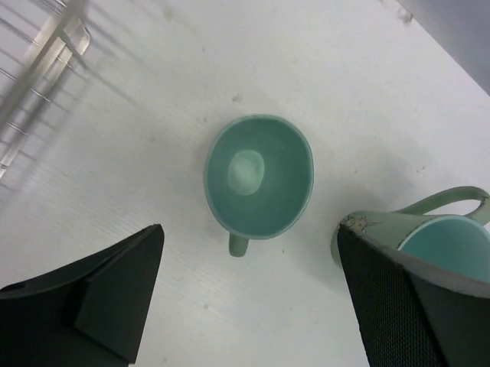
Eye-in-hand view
How far away from the viewer does the mint mug at <453, 242> sit? Reply in plain English.

It's about 25.3 cm away.

Do you know how wide the tall mint-green cup at <259, 164> is? Reply in plain English.

Around 8.7 cm, I'd say.

Depth reading at the tall mint-green cup at <259, 164>? Reply in plain English.

Maybe 27.9 cm.

